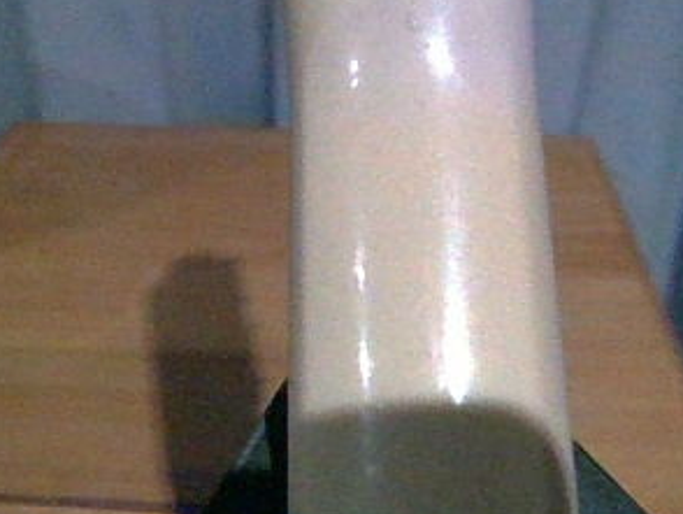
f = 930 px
- depth order the point at column 252, row 305 vs the handle at pixel column 414, row 98 - farther: The point at column 252, row 305
- camera range to the point at column 368, row 238: 78 millimeters
- the point at column 135, row 61 camera depth: 699 millimeters
- d(the handle at pixel column 414, row 98, the point at column 368, row 238): 13 millimeters
- distance between the point at column 135, row 61 and the point at column 449, row 187: 659 millimeters
